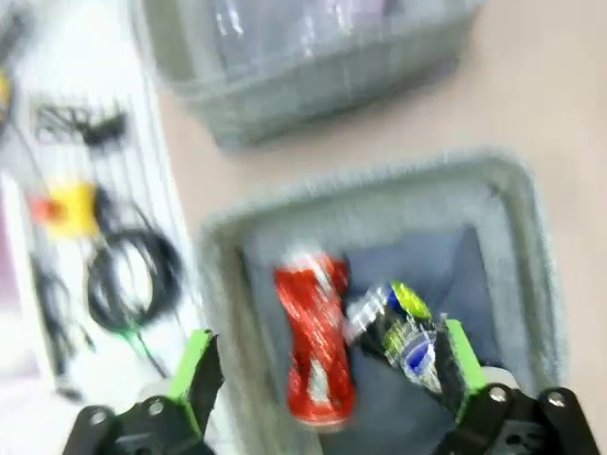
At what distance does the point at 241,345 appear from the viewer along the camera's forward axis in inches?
10.93

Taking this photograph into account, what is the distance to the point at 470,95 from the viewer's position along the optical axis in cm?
29.4

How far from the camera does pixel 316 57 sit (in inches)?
8.46

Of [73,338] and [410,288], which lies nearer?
[410,288]

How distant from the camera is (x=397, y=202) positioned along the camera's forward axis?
0.969ft

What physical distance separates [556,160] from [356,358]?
230 millimetres

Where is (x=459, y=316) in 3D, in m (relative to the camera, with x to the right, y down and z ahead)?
(0.120, 0.068, 0.286)

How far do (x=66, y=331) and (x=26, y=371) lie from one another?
4.04 inches

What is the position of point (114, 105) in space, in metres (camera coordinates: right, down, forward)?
(-0.292, -0.190, 0.552)

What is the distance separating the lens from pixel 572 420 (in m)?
0.079

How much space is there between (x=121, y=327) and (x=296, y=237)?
12.88 inches

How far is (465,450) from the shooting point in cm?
7.7

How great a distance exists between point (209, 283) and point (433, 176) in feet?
0.545

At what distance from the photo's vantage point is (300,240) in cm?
31.5

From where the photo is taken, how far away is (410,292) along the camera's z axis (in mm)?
275

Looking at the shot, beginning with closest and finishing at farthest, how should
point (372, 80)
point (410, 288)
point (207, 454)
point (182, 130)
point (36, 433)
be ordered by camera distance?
point (207, 454) → point (372, 80) → point (410, 288) → point (182, 130) → point (36, 433)

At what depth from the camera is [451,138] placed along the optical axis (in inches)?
11.75

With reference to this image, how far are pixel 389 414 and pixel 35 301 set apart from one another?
0.551m

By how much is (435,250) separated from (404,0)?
0.697ft

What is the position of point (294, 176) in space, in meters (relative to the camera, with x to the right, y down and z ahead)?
(-0.007, -0.042, 0.331)

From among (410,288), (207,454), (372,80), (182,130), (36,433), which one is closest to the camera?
(207,454)

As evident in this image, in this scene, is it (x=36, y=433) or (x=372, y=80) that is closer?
(x=372, y=80)

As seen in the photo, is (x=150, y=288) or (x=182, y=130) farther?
(x=150, y=288)
